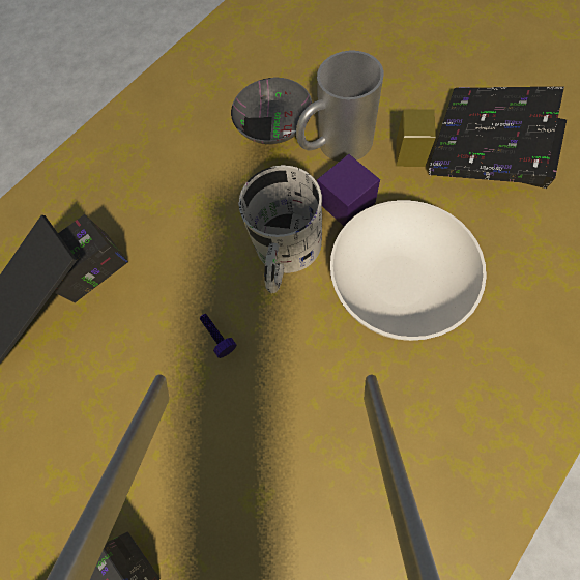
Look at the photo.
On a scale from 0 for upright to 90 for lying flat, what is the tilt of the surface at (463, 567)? 90 deg
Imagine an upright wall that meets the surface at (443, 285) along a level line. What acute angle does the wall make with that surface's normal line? 30 deg
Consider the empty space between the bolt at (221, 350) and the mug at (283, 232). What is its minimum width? 65 millimetres
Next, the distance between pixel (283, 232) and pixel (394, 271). 138 millimetres
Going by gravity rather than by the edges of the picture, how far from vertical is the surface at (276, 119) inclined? 90 deg
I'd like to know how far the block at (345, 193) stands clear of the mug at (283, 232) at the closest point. 21 millimetres
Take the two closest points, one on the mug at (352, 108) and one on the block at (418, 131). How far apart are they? 29 millimetres
